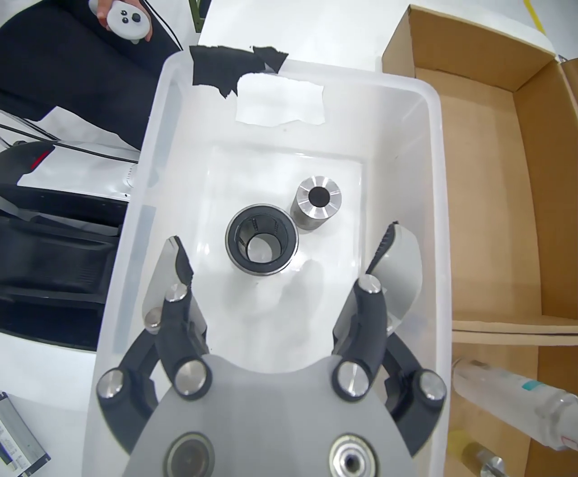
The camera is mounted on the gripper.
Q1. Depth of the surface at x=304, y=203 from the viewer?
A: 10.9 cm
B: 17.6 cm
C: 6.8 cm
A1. B

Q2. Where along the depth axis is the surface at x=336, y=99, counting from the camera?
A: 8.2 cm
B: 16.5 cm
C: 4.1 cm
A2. B

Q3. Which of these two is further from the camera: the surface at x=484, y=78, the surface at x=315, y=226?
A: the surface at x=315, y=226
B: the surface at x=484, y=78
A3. B

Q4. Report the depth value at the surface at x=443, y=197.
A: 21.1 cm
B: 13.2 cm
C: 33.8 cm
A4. B

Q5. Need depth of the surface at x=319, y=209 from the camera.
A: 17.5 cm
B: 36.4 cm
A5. A

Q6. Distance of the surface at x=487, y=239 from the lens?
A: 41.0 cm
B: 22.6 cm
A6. B

